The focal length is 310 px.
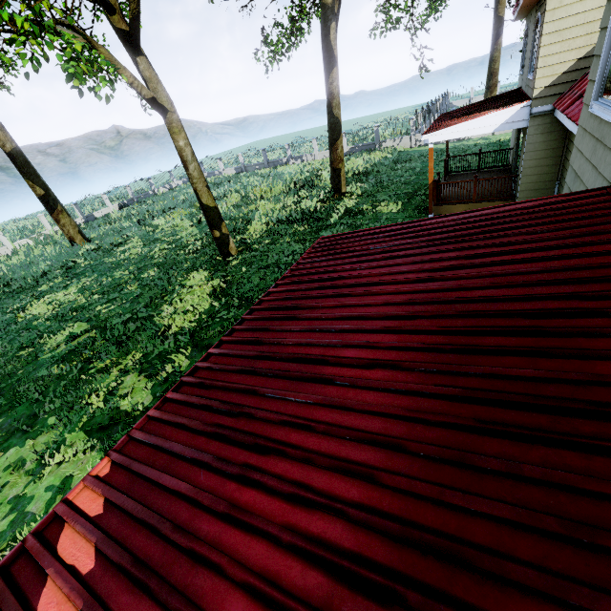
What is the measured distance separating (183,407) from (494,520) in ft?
6.54

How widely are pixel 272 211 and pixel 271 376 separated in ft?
56.8

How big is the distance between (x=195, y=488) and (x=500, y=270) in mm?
2572

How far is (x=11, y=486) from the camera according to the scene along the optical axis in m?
6.02

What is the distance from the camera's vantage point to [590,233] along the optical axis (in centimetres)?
238

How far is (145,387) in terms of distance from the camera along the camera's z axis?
7.66 metres

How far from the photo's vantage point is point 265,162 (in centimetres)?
3488

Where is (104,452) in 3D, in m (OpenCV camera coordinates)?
(-4.08, 3.00, 6.21)

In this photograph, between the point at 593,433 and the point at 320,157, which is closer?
the point at 593,433

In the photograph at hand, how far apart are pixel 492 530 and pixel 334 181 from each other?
1871 cm

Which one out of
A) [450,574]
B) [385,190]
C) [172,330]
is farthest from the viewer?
[385,190]

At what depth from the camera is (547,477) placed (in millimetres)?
1148

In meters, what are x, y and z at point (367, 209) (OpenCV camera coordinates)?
(3.10, -4.83, 15.37)

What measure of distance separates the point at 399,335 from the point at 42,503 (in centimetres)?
726

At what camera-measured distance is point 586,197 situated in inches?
114

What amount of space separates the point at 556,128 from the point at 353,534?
12.8 metres

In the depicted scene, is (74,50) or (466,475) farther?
(74,50)

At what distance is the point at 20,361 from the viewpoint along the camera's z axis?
32.3 feet

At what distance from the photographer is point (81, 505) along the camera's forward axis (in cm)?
183

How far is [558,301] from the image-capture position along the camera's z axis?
1.91 meters

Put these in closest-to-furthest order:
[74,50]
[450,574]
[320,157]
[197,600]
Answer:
[450,574]
[197,600]
[74,50]
[320,157]

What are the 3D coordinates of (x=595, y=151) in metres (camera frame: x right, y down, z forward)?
(3.27, -1.74, 3.45)

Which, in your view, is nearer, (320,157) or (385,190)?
(385,190)
